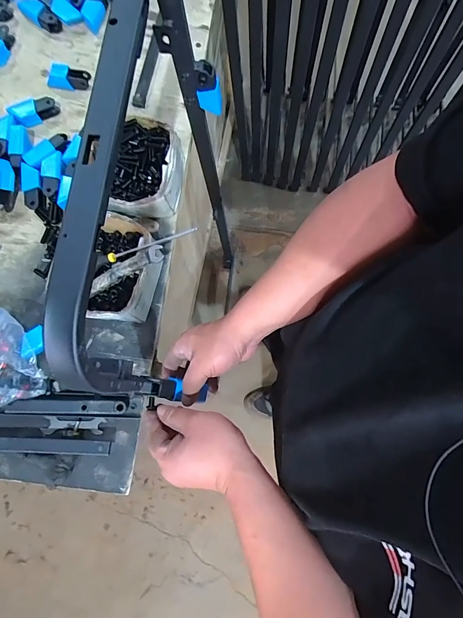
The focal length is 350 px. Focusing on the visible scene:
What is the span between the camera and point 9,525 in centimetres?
123.4

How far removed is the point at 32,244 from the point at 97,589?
1.189 meters

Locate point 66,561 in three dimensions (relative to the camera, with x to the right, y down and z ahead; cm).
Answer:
(-56.4, 86.0, 119.6)

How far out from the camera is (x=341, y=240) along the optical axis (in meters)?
0.347

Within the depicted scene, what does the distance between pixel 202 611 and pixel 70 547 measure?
493 millimetres

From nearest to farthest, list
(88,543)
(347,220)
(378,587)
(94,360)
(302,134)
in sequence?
(378,587), (347,220), (94,360), (88,543), (302,134)

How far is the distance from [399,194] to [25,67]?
0.817 metres

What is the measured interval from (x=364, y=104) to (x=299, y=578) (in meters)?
1.292

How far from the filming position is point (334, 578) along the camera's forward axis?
0.288 m

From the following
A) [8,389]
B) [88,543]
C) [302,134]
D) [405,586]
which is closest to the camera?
[405,586]

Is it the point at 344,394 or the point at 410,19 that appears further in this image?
the point at 410,19

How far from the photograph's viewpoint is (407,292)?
0.267 meters

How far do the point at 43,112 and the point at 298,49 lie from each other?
40.73 inches

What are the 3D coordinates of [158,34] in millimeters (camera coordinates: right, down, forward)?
(-104, -389, 498)

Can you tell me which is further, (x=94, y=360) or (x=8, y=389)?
(x=8, y=389)

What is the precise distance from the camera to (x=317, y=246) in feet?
1.192

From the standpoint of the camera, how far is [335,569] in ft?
0.958

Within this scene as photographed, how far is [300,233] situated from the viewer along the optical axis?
1.244 feet

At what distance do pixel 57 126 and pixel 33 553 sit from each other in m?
1.356

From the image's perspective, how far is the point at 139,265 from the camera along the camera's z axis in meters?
0.527

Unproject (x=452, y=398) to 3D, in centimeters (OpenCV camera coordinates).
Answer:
(12.2, 5.0, 19.4)

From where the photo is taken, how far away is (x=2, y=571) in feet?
4.016
